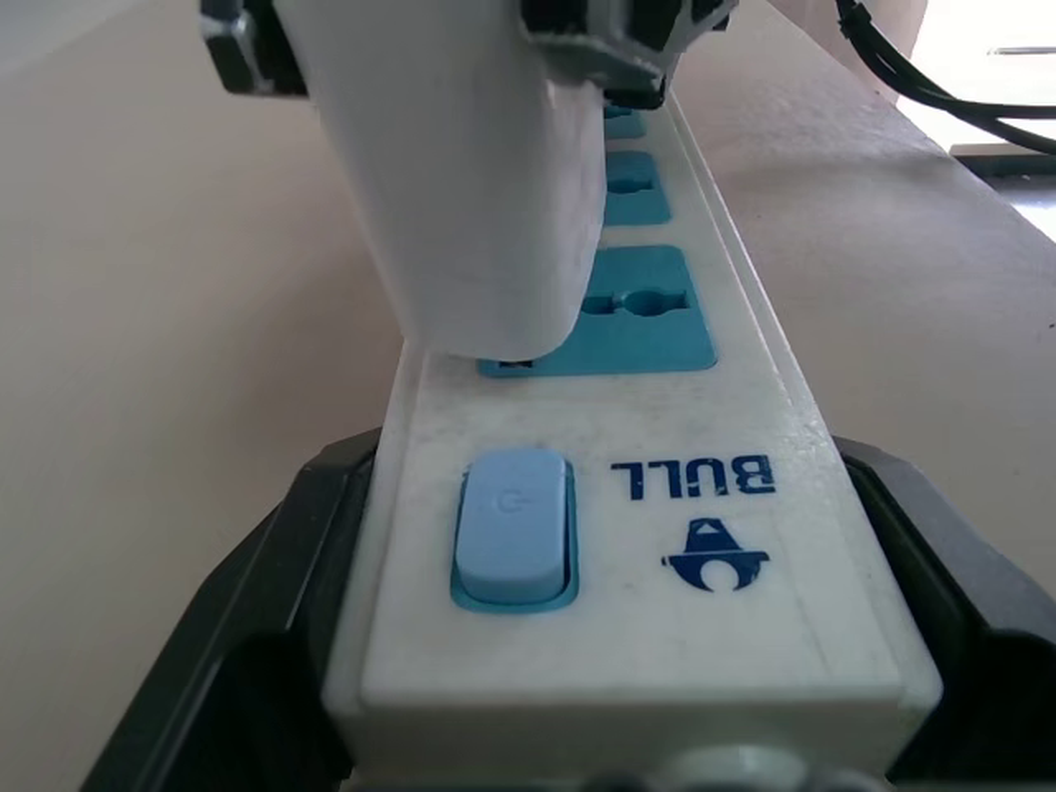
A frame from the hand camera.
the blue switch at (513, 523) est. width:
12 millimeters
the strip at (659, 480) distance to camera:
73 millimeters
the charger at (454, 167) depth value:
60 millimeters
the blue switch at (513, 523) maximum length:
18 millimeters
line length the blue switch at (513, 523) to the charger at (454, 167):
35 millimeters
